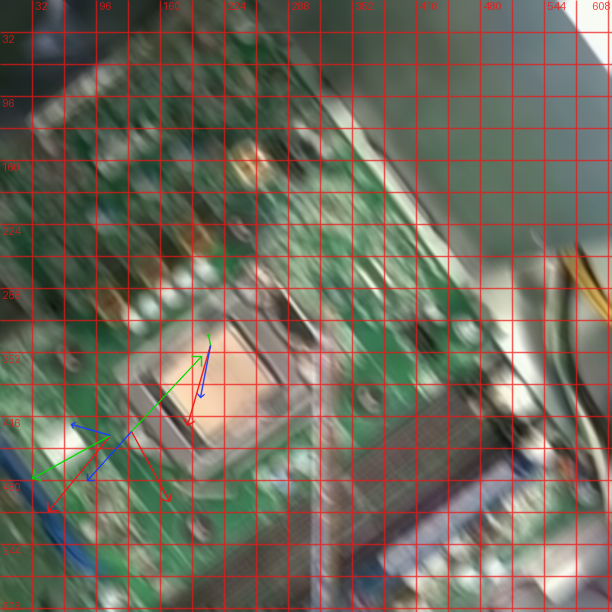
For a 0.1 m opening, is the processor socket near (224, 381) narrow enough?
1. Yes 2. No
1
